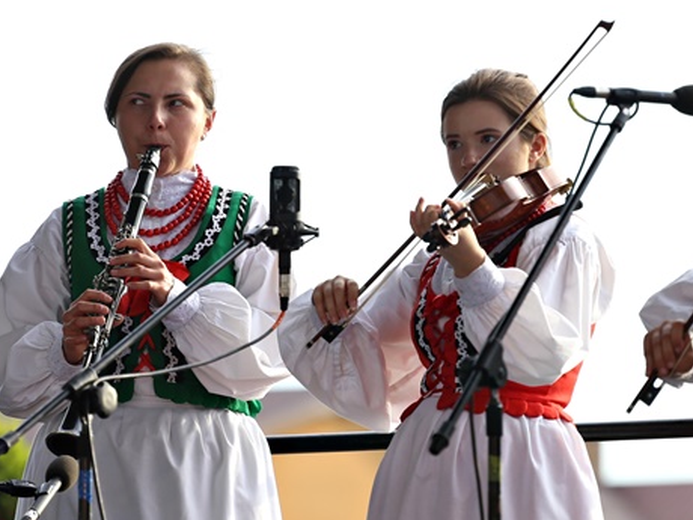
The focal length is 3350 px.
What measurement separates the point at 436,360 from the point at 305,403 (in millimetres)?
31988

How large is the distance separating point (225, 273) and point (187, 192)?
23cm

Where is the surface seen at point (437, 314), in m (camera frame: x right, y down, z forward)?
(0.18, 0.11, 6.71)

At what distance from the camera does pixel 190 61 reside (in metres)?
7.50

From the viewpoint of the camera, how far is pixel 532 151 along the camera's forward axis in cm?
698

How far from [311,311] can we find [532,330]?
869 millimetres

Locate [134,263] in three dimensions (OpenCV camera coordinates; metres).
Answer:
(-0.42, 0.01, 6.63)

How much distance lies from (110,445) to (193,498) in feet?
0.75

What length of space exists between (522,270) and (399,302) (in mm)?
775

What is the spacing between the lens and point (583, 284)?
21.4ft

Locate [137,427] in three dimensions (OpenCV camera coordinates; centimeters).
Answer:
(-43, 35, 696)

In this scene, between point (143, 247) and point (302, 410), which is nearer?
point (143, 247)

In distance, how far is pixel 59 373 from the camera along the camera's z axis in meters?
6.90

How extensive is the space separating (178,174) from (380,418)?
741 millimetres

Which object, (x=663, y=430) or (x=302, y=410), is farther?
(x=302, y=410)

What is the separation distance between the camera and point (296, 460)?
128 ft

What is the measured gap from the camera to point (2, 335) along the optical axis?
7.26 m

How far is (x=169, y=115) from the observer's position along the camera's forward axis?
7.34 m

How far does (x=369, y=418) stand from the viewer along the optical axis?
711 centimetres

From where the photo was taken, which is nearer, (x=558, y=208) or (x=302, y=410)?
(x=558, y=208)

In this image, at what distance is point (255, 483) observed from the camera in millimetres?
6971
